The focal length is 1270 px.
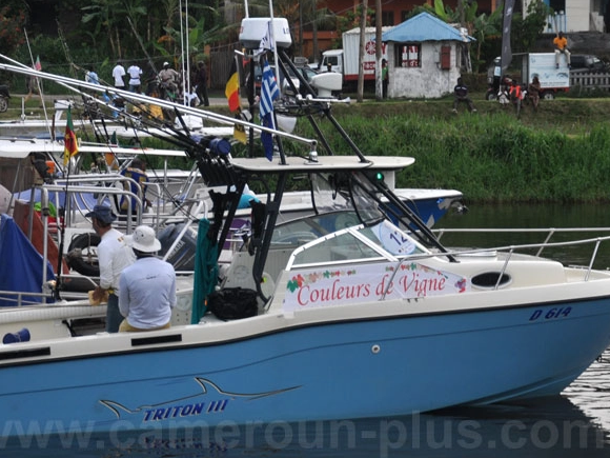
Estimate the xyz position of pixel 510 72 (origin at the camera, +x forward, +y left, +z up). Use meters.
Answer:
(43.49, -7.05, 5.37)

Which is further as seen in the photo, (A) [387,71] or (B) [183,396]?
(A) [387,71]

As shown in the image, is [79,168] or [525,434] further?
[79,168]

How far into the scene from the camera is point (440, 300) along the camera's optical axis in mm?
10612

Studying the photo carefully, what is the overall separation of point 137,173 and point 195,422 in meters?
7.23

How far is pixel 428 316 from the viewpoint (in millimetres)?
10613

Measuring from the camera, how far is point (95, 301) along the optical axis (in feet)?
39.0

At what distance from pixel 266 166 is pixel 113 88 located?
1.50 meters

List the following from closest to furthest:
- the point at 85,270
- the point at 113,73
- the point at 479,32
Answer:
the point at 85,270 → the point at 113,73 → the point at 479,32

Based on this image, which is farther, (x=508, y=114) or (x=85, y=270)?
(x=508, y=114)

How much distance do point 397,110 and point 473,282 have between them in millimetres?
26484

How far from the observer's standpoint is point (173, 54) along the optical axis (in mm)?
38281

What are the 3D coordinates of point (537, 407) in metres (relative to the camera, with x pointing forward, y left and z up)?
(11.81, -2.15, -1.65)

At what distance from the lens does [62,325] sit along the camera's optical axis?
11.9 m

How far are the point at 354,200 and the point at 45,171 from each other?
7.18 meters

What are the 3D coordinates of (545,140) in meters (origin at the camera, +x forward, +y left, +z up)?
(32.80, -6.20, 2.28)

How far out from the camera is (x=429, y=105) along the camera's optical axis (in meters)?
37.7

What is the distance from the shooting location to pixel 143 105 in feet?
40.9

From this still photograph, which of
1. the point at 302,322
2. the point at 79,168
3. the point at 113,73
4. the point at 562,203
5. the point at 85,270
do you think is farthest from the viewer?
the point at 113,73

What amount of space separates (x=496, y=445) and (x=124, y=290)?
11.0 ft

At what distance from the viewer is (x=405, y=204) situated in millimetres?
11682

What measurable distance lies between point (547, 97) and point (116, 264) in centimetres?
2962

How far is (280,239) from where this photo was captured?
11011 millimetres
